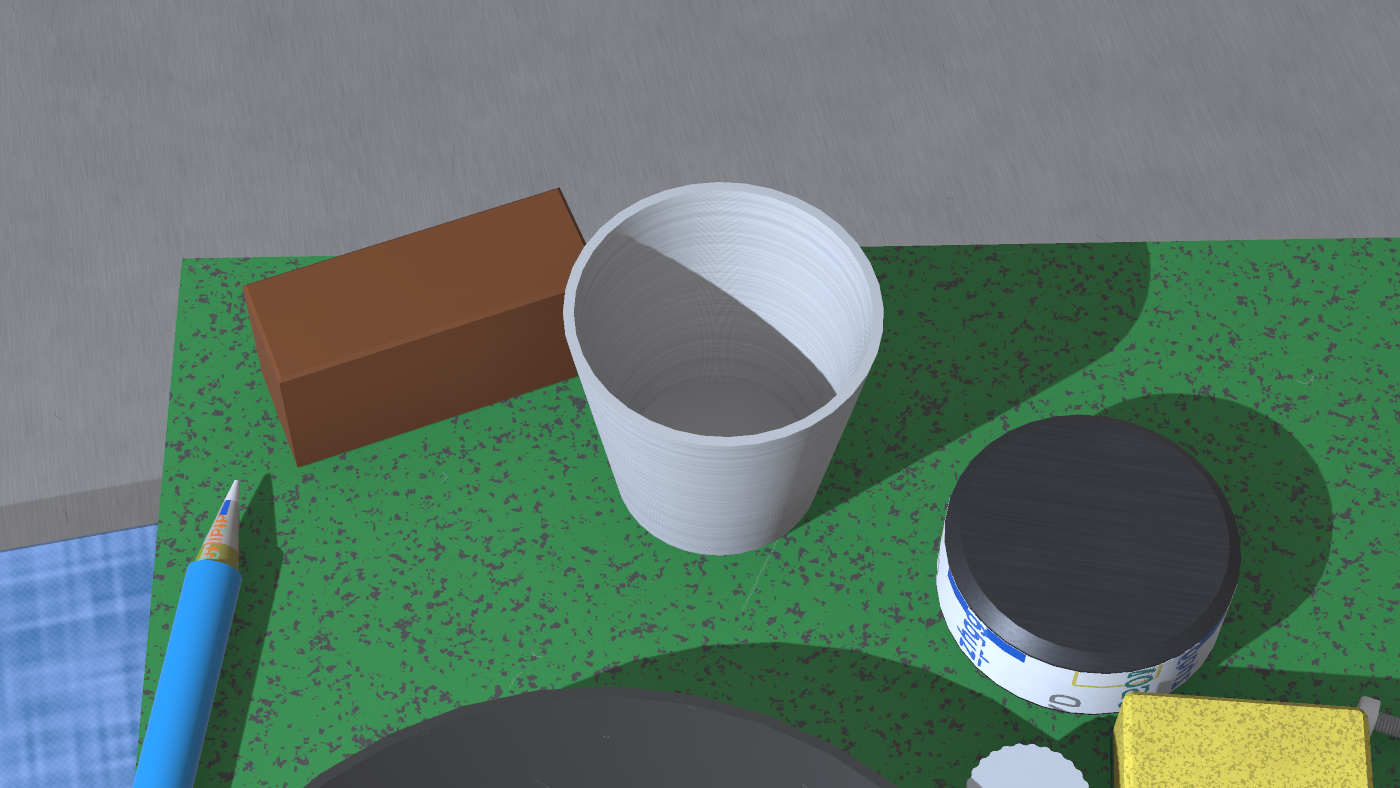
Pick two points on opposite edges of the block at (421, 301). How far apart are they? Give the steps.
True size ~ 5.9 cm
Opposite edges: (401, 236), (457, 414)
Apparent size = sqrt((457 - 401)**2 + (414 - 236)**2) = 187 px
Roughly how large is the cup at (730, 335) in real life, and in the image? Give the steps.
True size ~ 10.6 cm
Opposite edges: (679, 187), (796, 523)
Apparent size = sqrt((796 - 679)**2 + (523 - 187)**2) = 356 px
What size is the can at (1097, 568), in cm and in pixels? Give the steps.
True size ~ 8.3 cm
Opposite edges: (947, 511), (1224, 617)
Apparent size = sqrt((1224 - 947)**2 + (617 - 511)**2) = 297 px
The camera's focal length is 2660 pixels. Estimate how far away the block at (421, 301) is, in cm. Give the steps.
Distance = focal length * true size / apparent size = 2660 * 5.9 / 187 = 83.9 cm
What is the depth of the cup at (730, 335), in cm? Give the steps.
Distance = focal length * true size / apparent size = 2660 * 10.6 / 356 = 79.2 cm
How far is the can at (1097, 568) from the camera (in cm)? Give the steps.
Distance = focal length * true size / apparent size = 2660 * 8.3 / 297 = 74.3 cm
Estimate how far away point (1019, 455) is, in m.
0.774
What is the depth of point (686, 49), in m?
1.960
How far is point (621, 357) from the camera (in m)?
0.790
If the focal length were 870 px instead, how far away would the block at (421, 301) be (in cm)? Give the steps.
Distance = focal length * true size / apparent size = 870 * 5.9 / 187 = 27.4 cm
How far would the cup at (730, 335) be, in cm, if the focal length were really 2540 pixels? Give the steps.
Distance = focal length * true size / apparent size = 2540 * 10.6 / 356 = 75.6 cm
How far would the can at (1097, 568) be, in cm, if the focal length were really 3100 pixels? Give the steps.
Distance = focal length * true size / apparent size = 3100 * 8.3 / 297 = 86.6 cm
